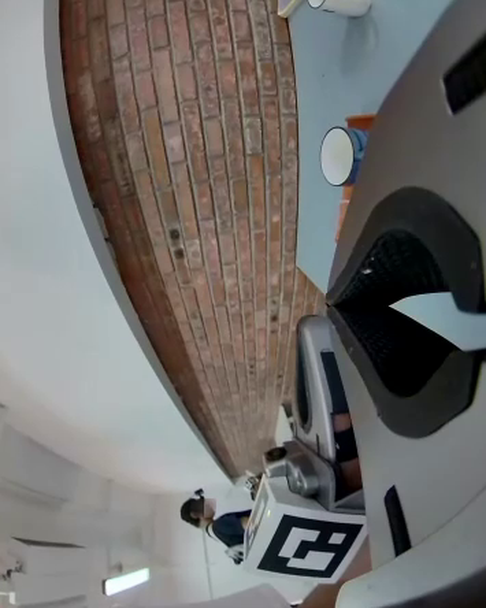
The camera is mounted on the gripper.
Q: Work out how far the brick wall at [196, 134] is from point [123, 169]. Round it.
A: 9 inches
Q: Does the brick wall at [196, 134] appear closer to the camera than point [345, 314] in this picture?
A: no
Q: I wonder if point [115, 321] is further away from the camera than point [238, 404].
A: no
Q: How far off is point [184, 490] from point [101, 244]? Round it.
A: 160 inches
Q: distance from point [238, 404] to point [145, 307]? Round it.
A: 39 inches
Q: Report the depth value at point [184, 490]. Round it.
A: 108 inches
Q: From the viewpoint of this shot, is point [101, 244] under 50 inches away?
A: yes
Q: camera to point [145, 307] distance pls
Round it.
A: 31 inches
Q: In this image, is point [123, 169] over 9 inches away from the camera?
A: yes
